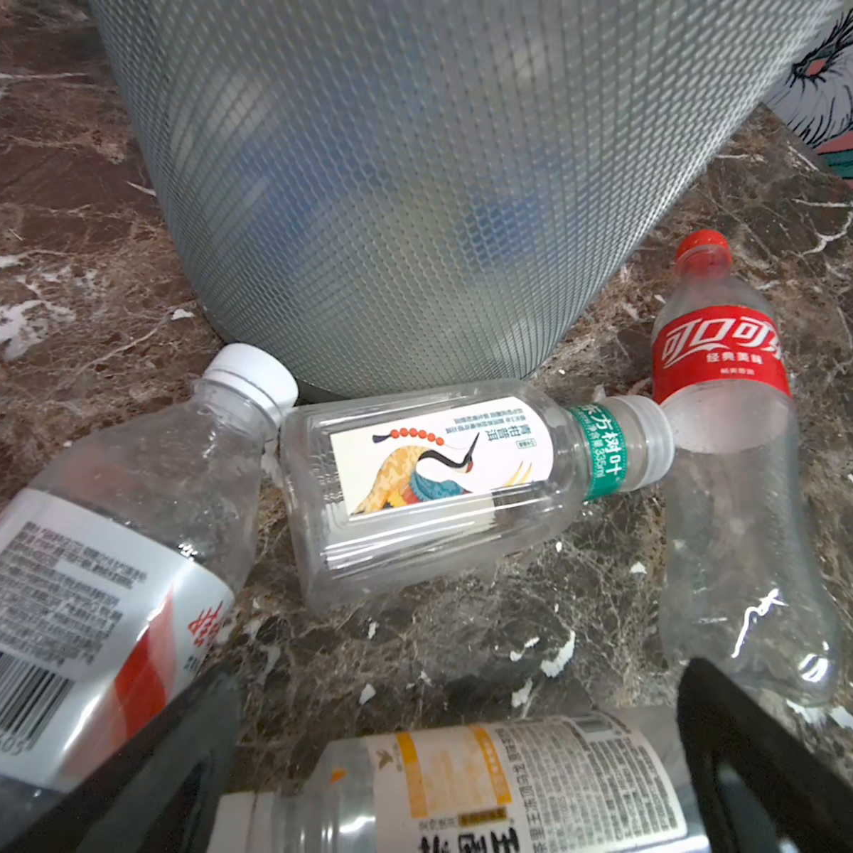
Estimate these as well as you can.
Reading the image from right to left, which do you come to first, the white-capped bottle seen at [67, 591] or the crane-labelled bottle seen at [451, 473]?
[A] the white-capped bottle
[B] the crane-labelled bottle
[B] the crane-labelled bottle
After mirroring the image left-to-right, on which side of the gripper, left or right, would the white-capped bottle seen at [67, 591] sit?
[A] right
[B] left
[A] right
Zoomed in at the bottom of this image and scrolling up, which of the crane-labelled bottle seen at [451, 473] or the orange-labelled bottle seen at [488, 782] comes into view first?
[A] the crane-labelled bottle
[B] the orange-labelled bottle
[B] the orange-labelled bottle
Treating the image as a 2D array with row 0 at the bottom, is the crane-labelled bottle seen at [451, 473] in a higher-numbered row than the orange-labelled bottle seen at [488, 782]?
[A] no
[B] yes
[B] yes
